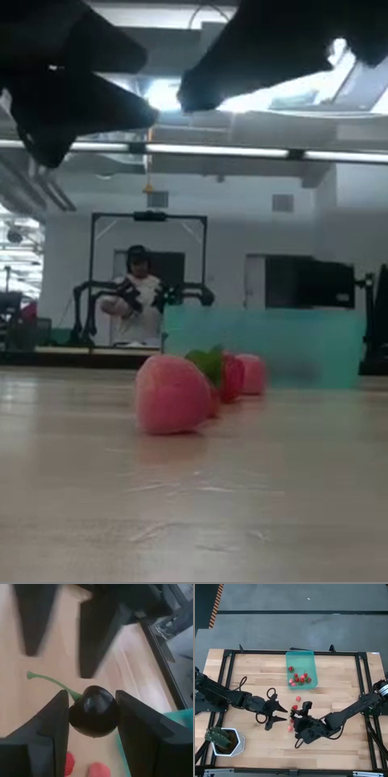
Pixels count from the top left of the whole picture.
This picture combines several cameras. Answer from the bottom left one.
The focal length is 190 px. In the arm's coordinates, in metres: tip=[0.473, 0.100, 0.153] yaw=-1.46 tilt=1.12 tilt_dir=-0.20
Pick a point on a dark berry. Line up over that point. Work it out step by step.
Dark berry: at (95, 711)
Where the gripper would land: (89, 702)
Offset right in the image ≈ -0.005 m (measured parallel to the ground, though from here the point appears right of the landing spot)
Offset up in the image ≈ -0.010 m
Image right, in the arm's axes = (cos(yaw), sin(yaw)) = (cos(-1.46), sin(-1.46)) = (0.111, -0.994)
Image up, in the arm's axes = (-sin(yaw), cos(yaw)) = (0.994, 0.111)
Move = offset right · image right + offset up · image up = -0.005 · (0.111, -0.994) + (-0.010) · (0.994, 0.111) = (-0.010, 0.004) m
Target = tip + move = (0.473, 0.100) + (-0.010, 0.004) = (0.463, 0.104) m
Distance to move = √((-0.010)² + 0.004²) = 0.011 m
Lined up to begin with (within 0.02 m)? 0.011 < 0.02, so yes
